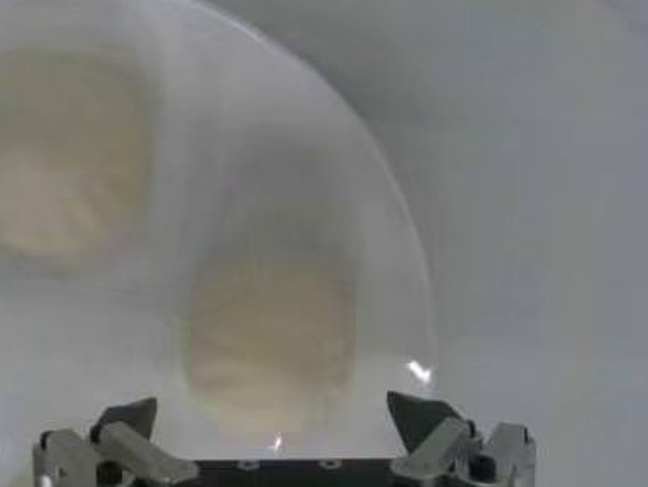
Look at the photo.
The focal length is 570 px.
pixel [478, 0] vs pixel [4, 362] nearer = Pixel [4, 362]
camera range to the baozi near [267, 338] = 26 cm
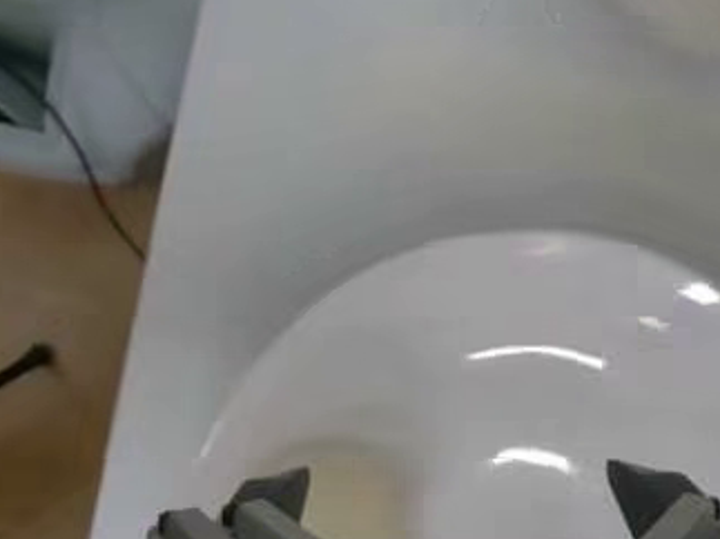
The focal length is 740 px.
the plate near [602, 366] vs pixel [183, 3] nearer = The plate near [602, 366]
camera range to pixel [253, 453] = 33 cm
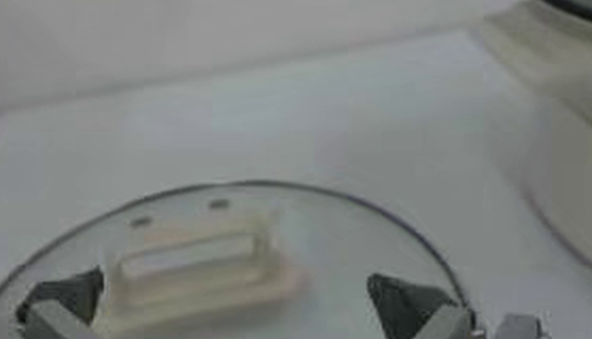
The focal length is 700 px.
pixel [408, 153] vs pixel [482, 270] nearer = Pixel [482, 270]
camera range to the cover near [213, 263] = 37 cm
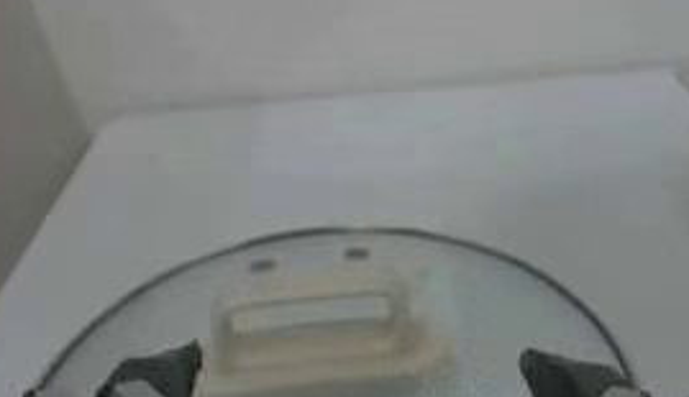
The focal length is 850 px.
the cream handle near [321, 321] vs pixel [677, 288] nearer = The cream handle near [321, 321]
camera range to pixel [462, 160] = 58 cm
